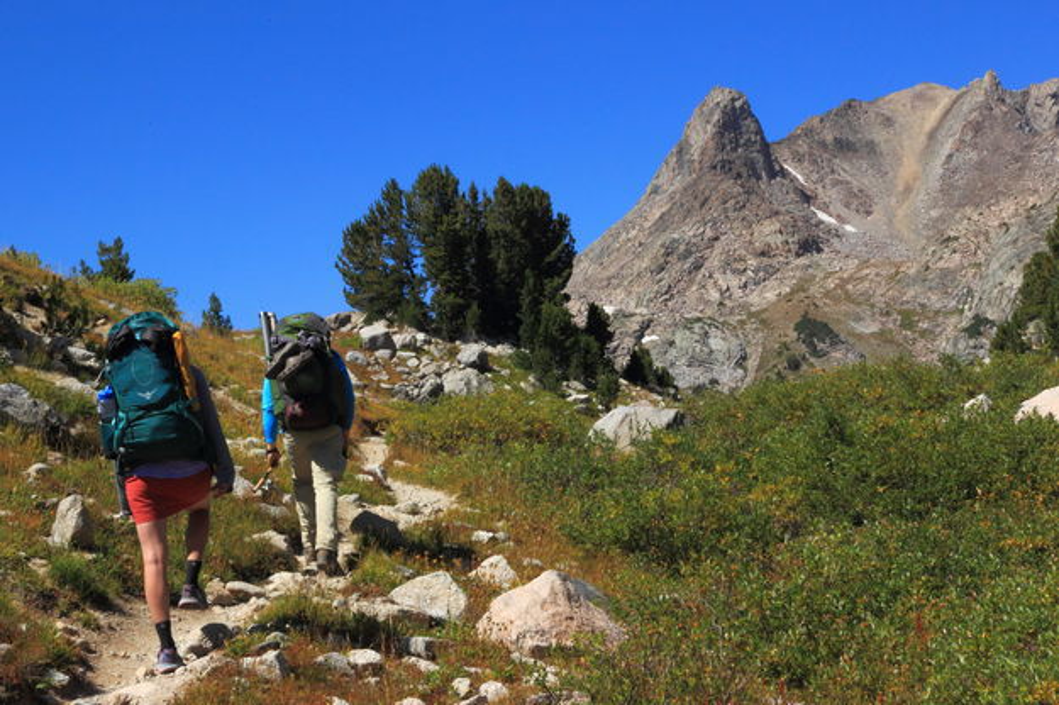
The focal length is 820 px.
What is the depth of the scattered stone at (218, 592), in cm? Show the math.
Endpoints: (206, 596), (234, 596)
Real size: about 24.1 cm
Apparent size = 234 - 206 = 28 px
Depth = focal length * real size / apparent size = 820 * 24.1 / 28 = 705.8 cm
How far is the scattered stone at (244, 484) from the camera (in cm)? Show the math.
Endpoints: (238, 466), (238, 498)
Real size: about 36.4 cm
Apparent size = 498 - 466 = 32 px
Depth = focal length * real size / apparent size = 820 * 36.4 / 32 = 932.8 cm
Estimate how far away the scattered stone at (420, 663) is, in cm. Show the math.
Endpoints: (402, 658), (438, 670)
Real size: about 26.2 cm
Apparent size = sqrt((438 - 402)^2 + (670 - 658)^2) = 38 px
Depth = focal length * real size / apparent size = 820 * 26.2 / 38 = 565.4 cm
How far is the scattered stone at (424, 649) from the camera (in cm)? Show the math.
Endpoints: (400, 641), (439, 650)
Real size: about 28.6 cm
Apparent size = sqrt((439 - 400)^2 + (650 - 641)^2) = 40 px
Depth = focal length * real size / apparent size = 820 * 28.6 / 40 = 586.3 cm
